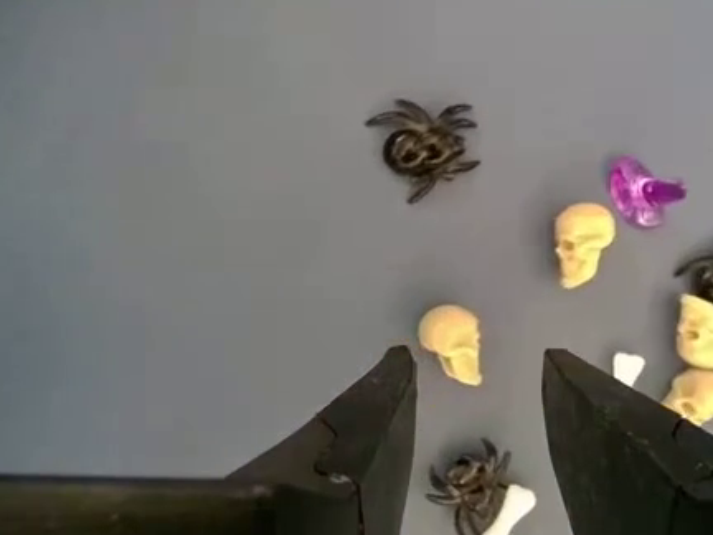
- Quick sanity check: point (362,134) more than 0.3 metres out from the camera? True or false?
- false
